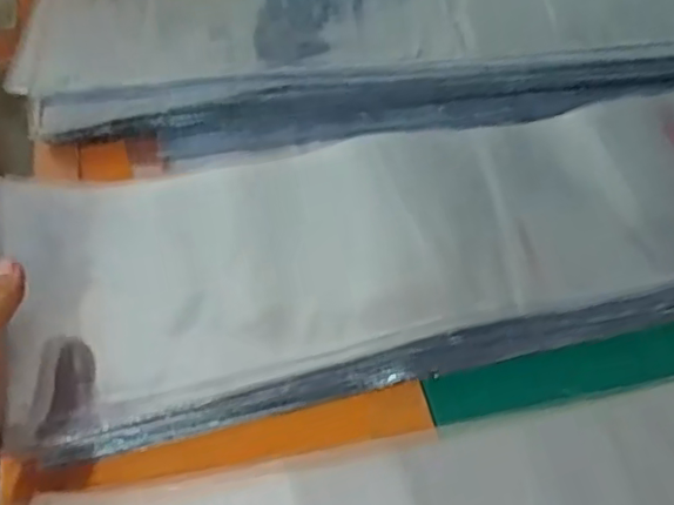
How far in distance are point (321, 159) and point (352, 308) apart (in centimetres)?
10.1

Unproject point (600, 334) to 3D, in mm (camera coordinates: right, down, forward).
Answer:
(151, 47, 363)

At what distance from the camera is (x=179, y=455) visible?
0.359 m

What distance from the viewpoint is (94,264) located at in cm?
38.3

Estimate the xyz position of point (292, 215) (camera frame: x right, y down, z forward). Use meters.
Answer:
(-0.024, -0.021, 0.392)

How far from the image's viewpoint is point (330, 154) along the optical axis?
41.0 cm

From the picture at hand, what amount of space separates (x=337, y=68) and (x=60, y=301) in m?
0.239

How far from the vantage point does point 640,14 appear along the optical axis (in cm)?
49.9

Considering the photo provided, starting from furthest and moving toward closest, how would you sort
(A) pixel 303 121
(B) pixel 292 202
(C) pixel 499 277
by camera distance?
1. (A) pixel 303 121
2. (B) pixel 292 202
3. (C) pixel 499 277

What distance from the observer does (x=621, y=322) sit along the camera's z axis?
361 mm

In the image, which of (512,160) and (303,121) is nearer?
(512,160)

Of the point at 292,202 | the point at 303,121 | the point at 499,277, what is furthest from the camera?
the point at 303,121

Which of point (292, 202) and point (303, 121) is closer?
point (292, 202)

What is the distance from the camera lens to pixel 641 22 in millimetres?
499

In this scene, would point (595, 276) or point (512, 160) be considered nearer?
point (595, 276)

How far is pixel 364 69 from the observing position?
47.6 centimetres

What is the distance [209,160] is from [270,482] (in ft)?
0.765

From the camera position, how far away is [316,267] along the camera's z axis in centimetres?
37.4

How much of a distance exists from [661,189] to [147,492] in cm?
33.3

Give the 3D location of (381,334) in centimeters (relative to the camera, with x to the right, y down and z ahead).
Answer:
(2.5, 4.4, 35.1)

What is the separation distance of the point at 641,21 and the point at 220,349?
15.77 inches

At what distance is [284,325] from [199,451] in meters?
0.081

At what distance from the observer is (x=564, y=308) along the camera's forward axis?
0.344 metres
